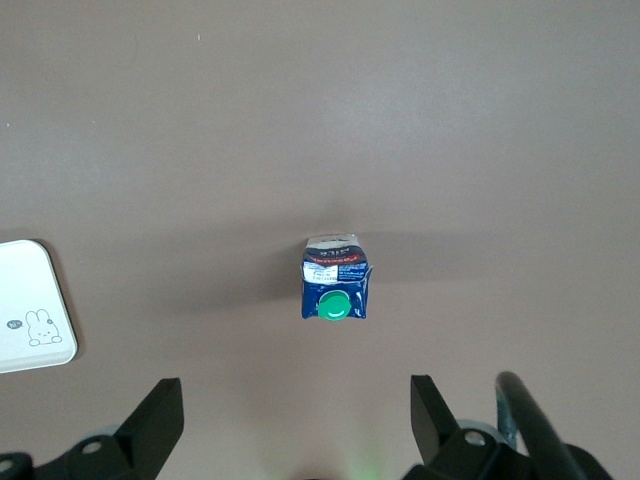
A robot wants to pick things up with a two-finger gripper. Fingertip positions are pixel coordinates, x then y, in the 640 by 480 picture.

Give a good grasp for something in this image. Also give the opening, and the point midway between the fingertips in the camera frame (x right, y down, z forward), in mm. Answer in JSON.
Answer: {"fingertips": [[295, 288], [376, 286]], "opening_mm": 90, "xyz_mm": [15, 51, 430]}

